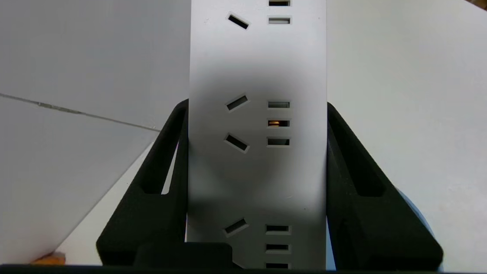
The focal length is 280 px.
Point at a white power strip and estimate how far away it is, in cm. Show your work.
Location: (258, 42)
Edge pixels: (189, 114), (326, 115)
Apparent size = √((326 − 189)² + (115 − 114)²) = 137 px
Real size ≈ 5.3 cm
Distance from the camera = focal length × real size / apparent size = 280 × 5.3 / 137 = 10.8 cm
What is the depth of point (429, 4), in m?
0.35
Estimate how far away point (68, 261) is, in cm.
52.1
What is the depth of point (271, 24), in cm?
11.0
